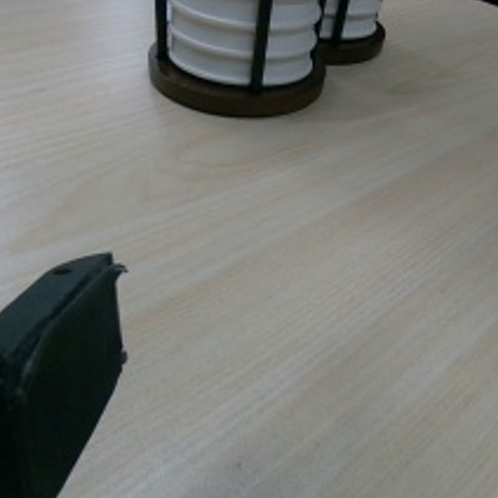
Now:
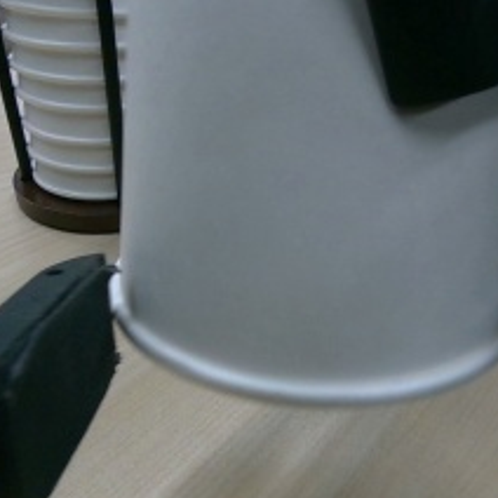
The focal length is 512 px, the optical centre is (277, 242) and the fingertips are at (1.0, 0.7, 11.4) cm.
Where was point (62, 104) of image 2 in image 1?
out of view
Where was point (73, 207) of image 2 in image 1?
[207, 88]
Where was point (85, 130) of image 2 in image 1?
[231, 11]
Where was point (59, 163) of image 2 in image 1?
[199, 42]
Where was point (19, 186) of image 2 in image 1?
[154, 63]
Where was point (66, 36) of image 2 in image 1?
out of view
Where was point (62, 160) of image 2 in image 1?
[202, 40]
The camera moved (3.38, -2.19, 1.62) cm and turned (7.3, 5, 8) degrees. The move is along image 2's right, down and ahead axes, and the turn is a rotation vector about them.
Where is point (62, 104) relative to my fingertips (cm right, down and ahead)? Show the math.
Same point in image 1: out of view, so can't triangulate
Estimated depth ≈ 23.8 cm
Right of the camera = (x − centre x) × depth ÷ focal length = (62 − 277) × 23.8 ÷ 512 = -10.0 cm
Down from the camera = (y − centre y) × depth ÷ focal length = (104 − 242) × 23.8 ÷ 512 = -6.4 cm
Offset = (right, down, depth) − fingertips = (-10.0, -6.4, 23.8) − (1.0, 0.7, 11.4) = (-11.0, -7.1, 12.4) cm
Between the fingers? no
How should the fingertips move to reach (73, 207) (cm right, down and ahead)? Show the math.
Same point in image 1: (207, 88)
Lens distortion: small
Corrected for the turn = (207, 88) rotated by (-7.3, -5, -8) degrees = (147, 169)
Parallax in x = 147 − 73 = 74 px
Pixels from centre = 147 − 277 = -130 px
Depth = (focal length × move right − pixels from centre × move ahead) ÷ parallax = (512 × 3.38 − (-130) × 1.62) ÷ 74 = (1730.56 − (-210.6)) ÷ 74 = 1941.16 ÷ 74 = 26.2 cm
Right of the camera = (x − centre x) × depth ÷ focal length = (73 − 277) × 26.2 ÷ 512 = -10.4 cm
Down from the camera = (y − centre y) × depth ÷ focal length = (207 − 242) × 26.2 ÷ 512 = -1.8 cm
Offset = (right, down, depth) − fingertips = (-10.4, -1.8, 26.2) − (1.0, 0.7, 11.4) = (-11.4, -2.5, 14.8) cm
Between the fingers? no
